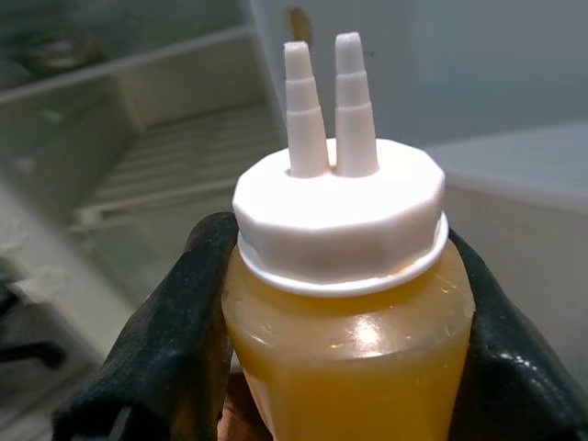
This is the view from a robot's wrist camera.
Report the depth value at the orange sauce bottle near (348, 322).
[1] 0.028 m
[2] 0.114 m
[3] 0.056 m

[3]

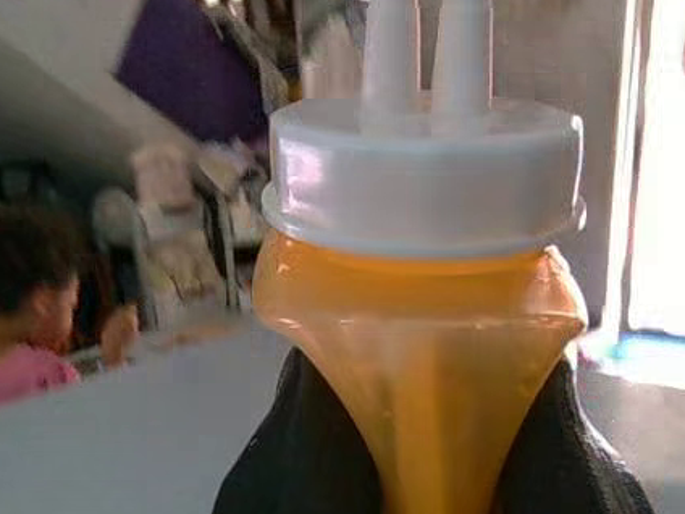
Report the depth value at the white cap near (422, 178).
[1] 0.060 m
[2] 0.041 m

[1]

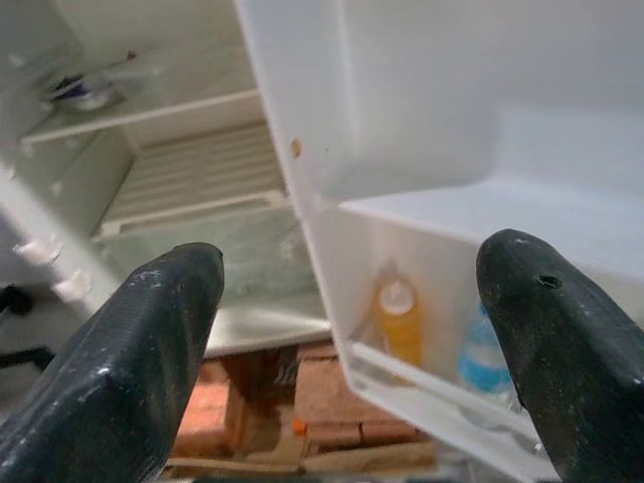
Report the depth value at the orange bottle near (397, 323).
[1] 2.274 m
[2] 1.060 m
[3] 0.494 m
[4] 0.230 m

[3]

